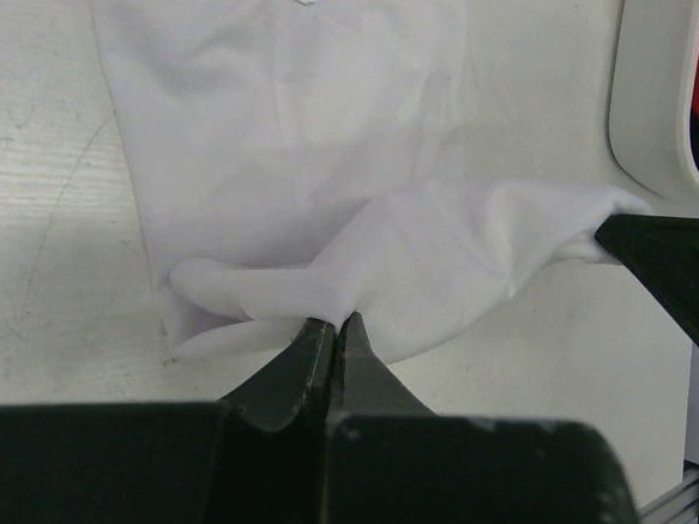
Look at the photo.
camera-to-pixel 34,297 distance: 22 cm
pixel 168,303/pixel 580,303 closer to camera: pixel 168,303
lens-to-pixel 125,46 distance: 23 cm
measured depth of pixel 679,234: 18 cm
